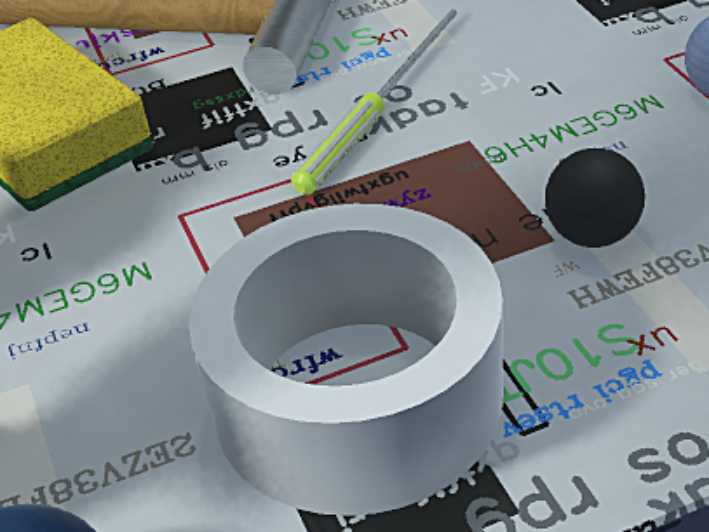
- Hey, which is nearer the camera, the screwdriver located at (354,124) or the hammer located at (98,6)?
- Looks like the screwdriver.
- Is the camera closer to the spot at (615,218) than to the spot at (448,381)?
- no
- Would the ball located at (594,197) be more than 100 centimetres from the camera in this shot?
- no
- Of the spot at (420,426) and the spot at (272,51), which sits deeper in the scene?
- The spot at (272,51), it's more distant.
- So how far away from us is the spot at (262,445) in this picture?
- Around 38 centimetres.
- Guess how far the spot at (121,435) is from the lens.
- 43 centimetres.
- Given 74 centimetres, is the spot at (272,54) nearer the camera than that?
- yes
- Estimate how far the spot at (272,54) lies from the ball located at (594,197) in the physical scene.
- Around 19 centimetres, point to point.
